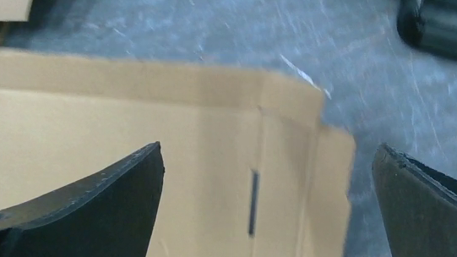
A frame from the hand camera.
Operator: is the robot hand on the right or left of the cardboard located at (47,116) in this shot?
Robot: right
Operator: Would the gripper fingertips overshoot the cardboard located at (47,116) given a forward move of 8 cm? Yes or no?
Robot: Yes
